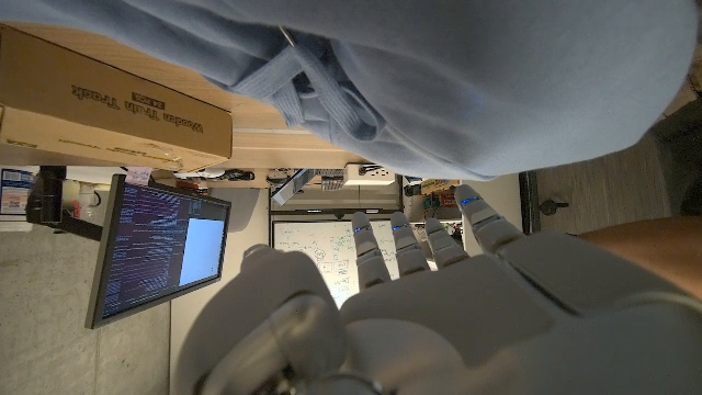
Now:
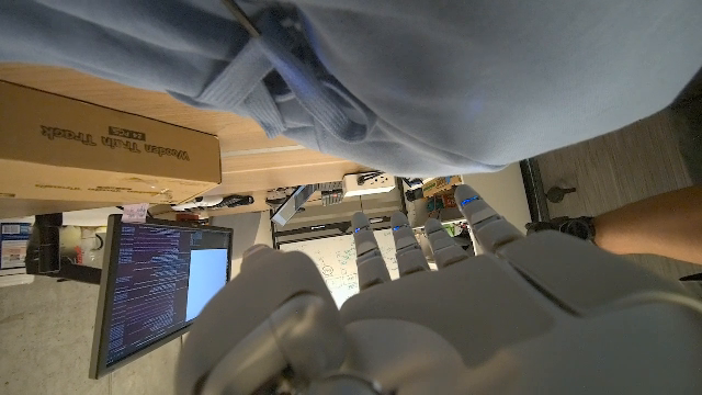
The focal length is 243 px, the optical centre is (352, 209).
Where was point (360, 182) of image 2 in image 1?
[361, 172]
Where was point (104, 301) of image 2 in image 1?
[104, 257]
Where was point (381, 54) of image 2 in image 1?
[396, 76]
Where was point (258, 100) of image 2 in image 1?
[285, 95]
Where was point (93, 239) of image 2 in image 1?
[91, 196]
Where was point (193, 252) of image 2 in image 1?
[191, 221]
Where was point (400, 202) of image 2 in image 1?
[398, 196]
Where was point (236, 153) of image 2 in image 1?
[245, 130]
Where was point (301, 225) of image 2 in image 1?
[298, 207]
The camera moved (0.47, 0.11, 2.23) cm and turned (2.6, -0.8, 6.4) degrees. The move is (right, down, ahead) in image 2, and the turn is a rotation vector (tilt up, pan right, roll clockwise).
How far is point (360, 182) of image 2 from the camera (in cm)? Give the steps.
Match in image 1: (361, 172)
Lens distortion: small
With the camera's turn undone = (361, 172) rotated by (-2.6, 0.8, -6.4) degrees = (361, 182)
Disparity in x = 361 - 360 = 1 px, too small to triangulate
Depth ≈ 65.4 cm
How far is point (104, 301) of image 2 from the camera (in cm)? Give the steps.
Match in image 1: (104, 257)
Lens distortion: small, but non-square pixels can throw off triangulation
Depth ≈ 60.4 cm
